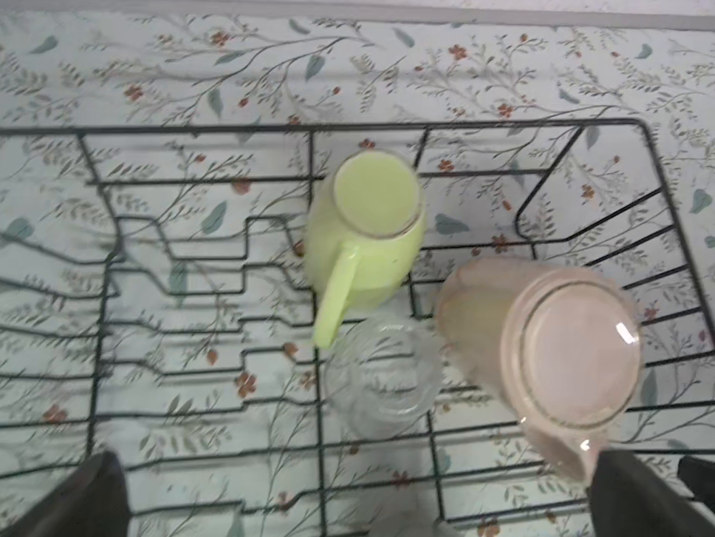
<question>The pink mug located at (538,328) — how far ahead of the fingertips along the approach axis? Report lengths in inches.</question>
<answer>about 5.2 inches</answer>
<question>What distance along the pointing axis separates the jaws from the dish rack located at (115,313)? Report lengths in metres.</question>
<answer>about 0.228 metres</answer>
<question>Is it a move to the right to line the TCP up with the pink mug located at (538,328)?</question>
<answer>yes</answer>
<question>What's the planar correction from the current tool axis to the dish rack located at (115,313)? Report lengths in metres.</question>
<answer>left 0.190 metres, then down 0.149 metres</answer>
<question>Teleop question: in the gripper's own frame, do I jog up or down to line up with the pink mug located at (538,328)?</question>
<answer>down</answer>
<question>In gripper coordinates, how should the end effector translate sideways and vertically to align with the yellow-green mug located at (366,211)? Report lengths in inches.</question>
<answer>left 0.2 inches, then down 1.8 inches</answer>
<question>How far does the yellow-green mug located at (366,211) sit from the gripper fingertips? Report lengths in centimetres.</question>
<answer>about 19.2 centimetres</answer>
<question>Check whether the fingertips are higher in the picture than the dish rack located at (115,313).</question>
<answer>no</answer>
